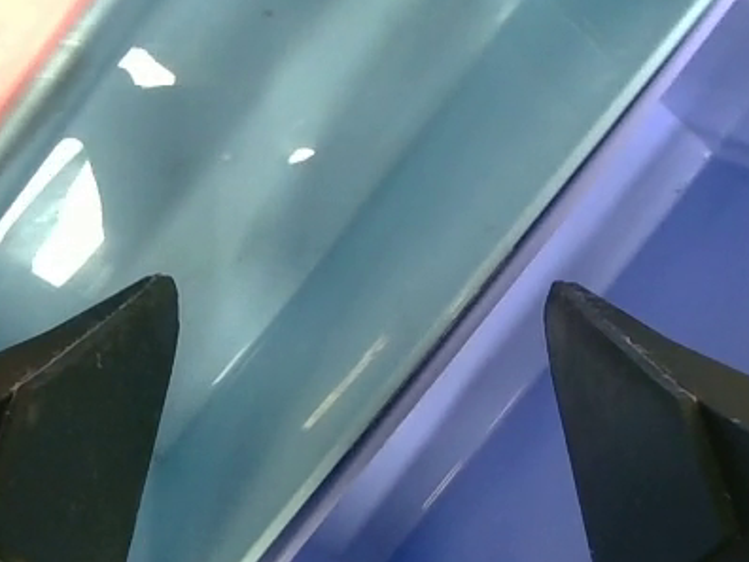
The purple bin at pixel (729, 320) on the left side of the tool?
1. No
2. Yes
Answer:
1. No
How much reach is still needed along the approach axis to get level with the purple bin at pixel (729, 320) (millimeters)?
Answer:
7 millimetres
